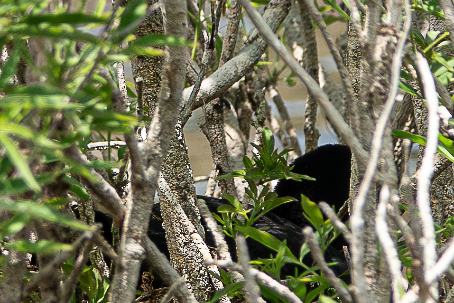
**i need the depth for the dry stick located at (426, 178)
In millimetres, please. Answer in a sentence.**
As far as I can tell, the dry stick located at (426, 178) is 1051 mm from the camera.

**The green leaf located at (65, 18) — how long is it? In millimetres, please. Answer in a sentence.**
The object referred to as the green leaf located at (65, 18) is roughly 101 mm long.

**How far from the camera would you say the green leaf located at (65, 18) is? In millimetres, please. Answer in a sentence.**
Relative to the camera, the green leaf located at (65, 18) sits at a depth of 1052 mm.

